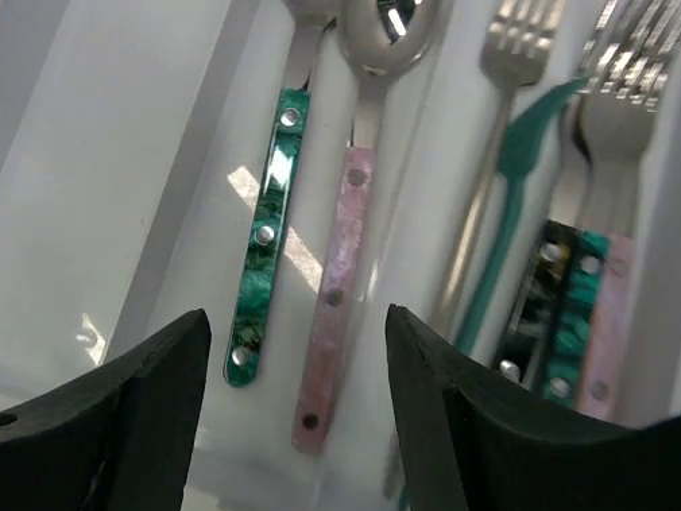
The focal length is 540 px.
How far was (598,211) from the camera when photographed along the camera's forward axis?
194mm

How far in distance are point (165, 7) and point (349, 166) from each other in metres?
0.10

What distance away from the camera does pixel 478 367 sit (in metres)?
0.10

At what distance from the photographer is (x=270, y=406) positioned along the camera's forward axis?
0.19 m

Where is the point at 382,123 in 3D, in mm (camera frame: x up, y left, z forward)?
(50, -16, 202)

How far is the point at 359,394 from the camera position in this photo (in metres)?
0.19

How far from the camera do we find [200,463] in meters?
0.19

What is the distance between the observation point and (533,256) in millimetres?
189

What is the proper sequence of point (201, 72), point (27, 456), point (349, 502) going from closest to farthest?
point (27, 456) → point (349, 502) → point (201, 72)

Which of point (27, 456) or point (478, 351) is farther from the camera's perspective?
point (478, 351)

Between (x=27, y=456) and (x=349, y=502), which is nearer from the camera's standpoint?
(x=27, y=456)

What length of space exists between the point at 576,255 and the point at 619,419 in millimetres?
59

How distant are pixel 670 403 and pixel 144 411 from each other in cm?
17.4

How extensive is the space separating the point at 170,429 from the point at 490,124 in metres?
0.16

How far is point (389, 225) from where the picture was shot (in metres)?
0.20

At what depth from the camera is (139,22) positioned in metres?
0.21

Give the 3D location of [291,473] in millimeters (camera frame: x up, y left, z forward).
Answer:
(-78, 17, 189)

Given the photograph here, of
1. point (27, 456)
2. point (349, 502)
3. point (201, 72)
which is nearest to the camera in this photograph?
point (27, 456)

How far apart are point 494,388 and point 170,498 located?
0.226 feet

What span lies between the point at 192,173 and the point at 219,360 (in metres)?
0.07

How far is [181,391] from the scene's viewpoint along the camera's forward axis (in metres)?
0.12

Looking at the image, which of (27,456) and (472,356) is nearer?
(27,456)

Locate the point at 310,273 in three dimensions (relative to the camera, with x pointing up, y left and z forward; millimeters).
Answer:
(-6, 11, 194)
